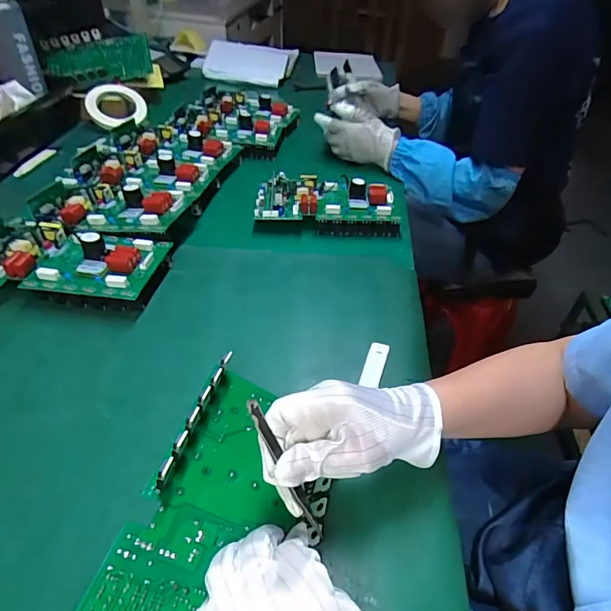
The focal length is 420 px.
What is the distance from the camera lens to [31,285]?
51.3cm

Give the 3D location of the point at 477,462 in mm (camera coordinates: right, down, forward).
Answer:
(197, 181, 445)

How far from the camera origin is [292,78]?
4.231 feet

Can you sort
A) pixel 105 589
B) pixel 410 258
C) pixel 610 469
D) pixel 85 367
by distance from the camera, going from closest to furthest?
1. pixel 105 589
2. pixel 610 469
3. pixel 85 367
4. pixel 410 258

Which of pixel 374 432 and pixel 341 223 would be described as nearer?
pixel 374 432

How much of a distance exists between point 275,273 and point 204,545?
15.51 inches

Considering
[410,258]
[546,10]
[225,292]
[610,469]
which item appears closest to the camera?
[610,469]

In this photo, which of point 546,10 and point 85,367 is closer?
point 85,367

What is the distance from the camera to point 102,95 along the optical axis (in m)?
0.97

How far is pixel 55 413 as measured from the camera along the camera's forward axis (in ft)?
1.28

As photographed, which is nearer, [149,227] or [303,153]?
[149,227]

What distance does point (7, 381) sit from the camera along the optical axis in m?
0.43

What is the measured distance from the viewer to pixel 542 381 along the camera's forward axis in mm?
356

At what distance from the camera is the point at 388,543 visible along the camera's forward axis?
31.1cm

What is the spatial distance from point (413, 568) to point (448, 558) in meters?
0.03

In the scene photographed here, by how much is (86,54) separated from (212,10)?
101.0 centimetres

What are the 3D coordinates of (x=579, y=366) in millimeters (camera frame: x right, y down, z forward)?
(239, 55, 348)

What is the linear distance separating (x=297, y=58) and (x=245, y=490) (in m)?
1.39

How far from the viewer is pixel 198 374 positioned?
0.46 m

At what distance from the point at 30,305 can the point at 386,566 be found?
486mm

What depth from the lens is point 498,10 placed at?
0.82m

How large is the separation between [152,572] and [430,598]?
0.20 m

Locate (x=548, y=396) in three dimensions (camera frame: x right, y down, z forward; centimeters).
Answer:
(22.0, 8.4, 35.8)
